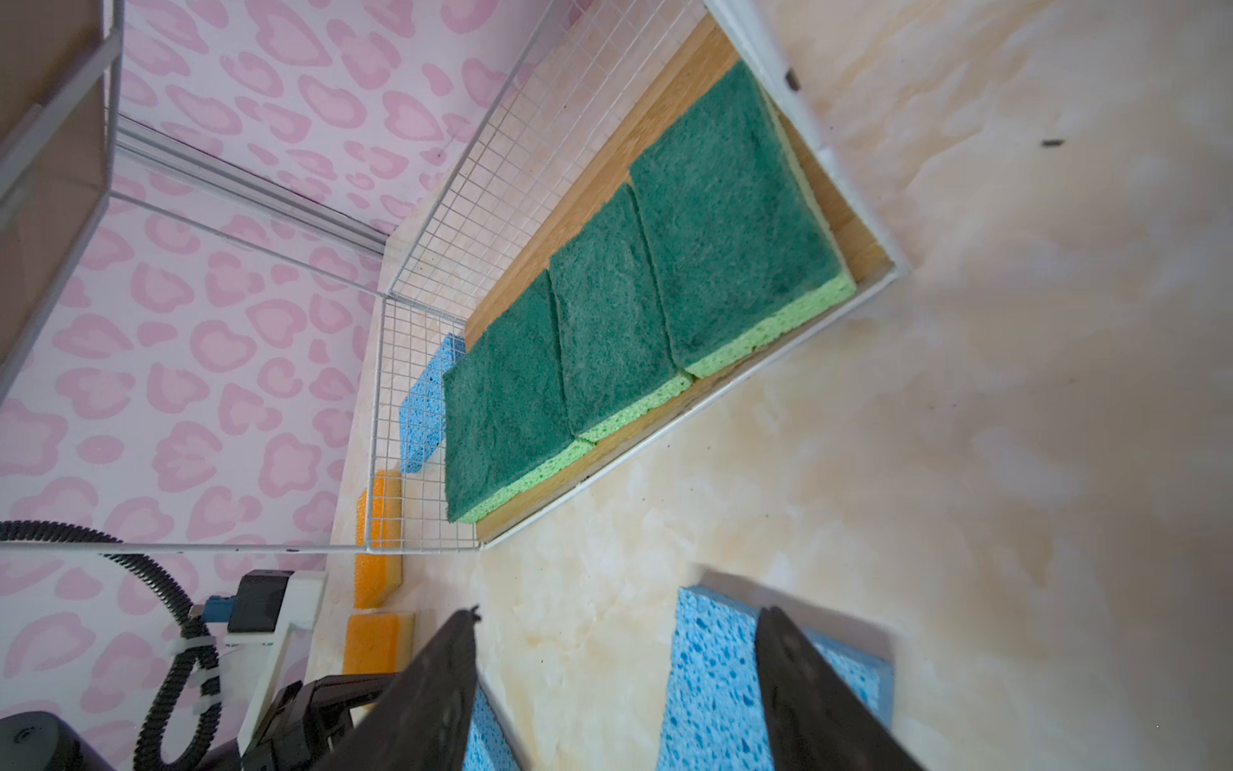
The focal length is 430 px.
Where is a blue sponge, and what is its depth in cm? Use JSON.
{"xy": [421, 413], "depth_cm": 42.4}
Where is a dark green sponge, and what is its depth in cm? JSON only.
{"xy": [623, 376], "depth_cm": 20.5}
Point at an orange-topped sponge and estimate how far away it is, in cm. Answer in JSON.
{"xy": [379, 568], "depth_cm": 41.7}
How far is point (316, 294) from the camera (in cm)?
72.2
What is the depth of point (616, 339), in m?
0.214
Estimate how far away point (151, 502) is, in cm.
55.9
